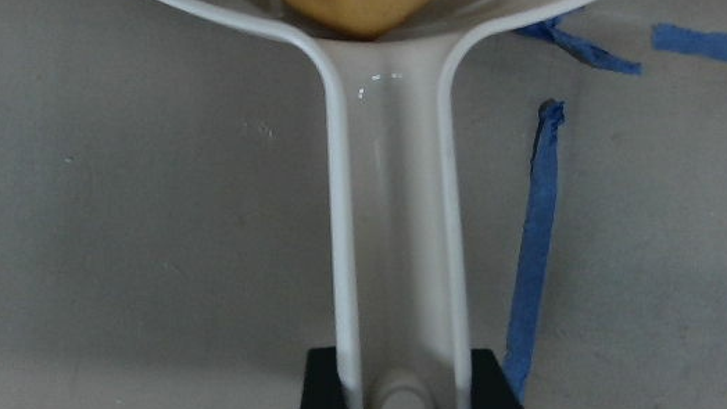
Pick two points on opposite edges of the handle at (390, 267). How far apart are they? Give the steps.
True size ≈ 2.8 cm
Edge pixels: (334, 270), (463, 264)
Apparent size = √((463 − 334)² + (270 − 264)²) = 129 px
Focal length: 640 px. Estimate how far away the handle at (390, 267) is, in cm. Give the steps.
Depth = focal length × true size ÷ apparent size = 640 × 2.8 ÷ 129 = 13.9 cm
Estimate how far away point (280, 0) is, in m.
0.192
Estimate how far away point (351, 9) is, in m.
0.175
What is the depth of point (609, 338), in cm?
22.7
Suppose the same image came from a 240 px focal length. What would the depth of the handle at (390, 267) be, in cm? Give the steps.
Depth = focal length × true size ÷ apparent size = 240 × 2.8 ÷ 129 = 5.2 cm
